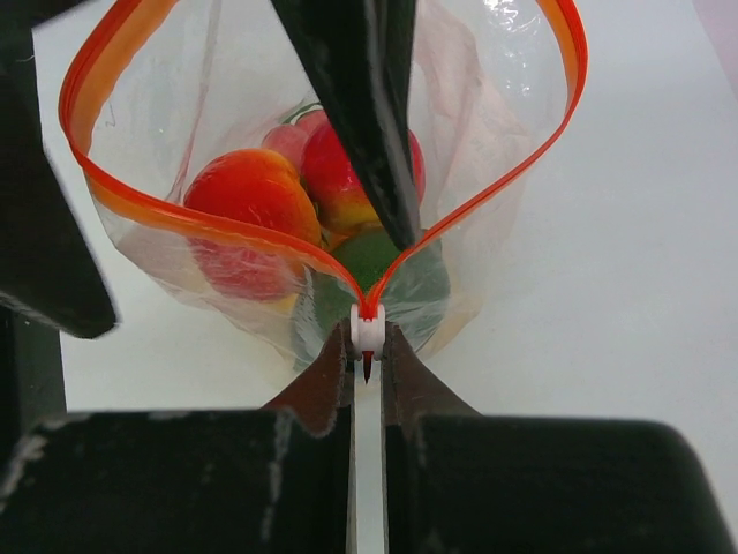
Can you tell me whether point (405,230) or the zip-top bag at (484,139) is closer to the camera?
point (405,230)
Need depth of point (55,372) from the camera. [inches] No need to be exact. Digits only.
12
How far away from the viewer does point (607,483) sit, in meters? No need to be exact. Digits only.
0.03
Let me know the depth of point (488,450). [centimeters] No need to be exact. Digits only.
3
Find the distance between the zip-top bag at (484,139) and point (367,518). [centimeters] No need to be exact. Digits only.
39
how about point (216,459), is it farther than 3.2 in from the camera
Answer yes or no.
no
